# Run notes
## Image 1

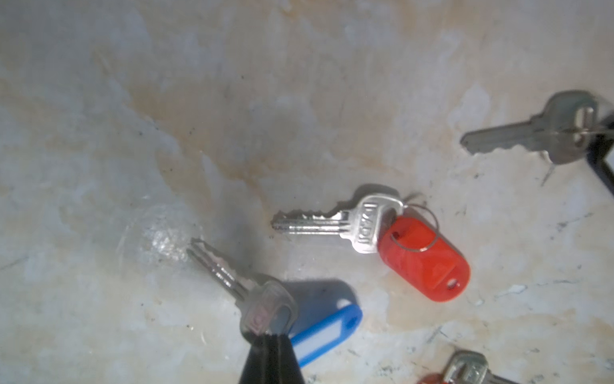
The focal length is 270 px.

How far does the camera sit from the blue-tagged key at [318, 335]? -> 11.8 cm from the camera.
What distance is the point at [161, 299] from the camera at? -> About 10.6 cm from the camera.
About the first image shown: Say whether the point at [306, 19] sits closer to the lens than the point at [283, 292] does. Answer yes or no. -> yes
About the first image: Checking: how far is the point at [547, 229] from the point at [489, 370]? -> Somewhere around 7.1 cm.
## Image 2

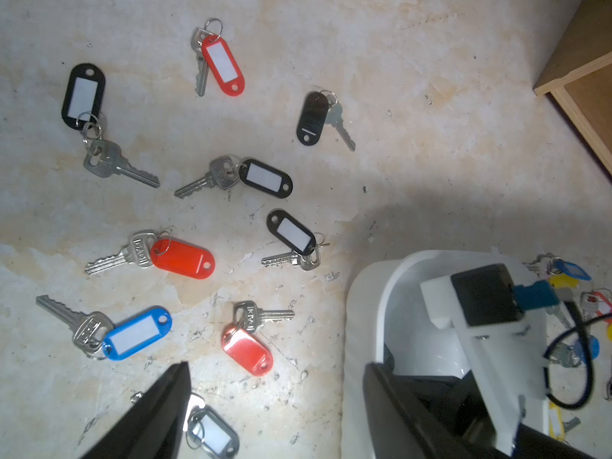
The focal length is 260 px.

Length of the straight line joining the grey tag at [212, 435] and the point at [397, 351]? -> Just about 17.4 cm.
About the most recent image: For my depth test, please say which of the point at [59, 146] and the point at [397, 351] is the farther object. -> The point at [397, 351] sits farther back.
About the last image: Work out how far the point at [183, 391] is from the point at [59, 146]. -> They're about 19.4 cm apart.
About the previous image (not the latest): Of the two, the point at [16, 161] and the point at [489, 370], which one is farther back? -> The point at [489, 370] is further away.
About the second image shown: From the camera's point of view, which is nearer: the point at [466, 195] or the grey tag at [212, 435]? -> The nearer one is the grey tag at [212, 435].
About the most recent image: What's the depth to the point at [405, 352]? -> The depth is 25.4 cm.
